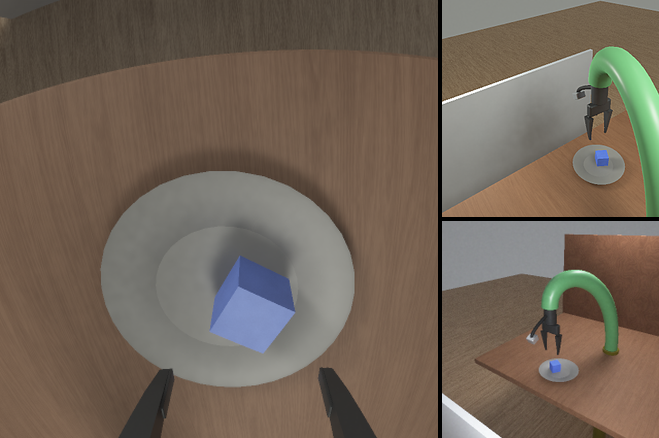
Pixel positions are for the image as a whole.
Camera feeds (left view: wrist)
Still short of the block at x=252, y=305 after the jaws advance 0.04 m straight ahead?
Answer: yes
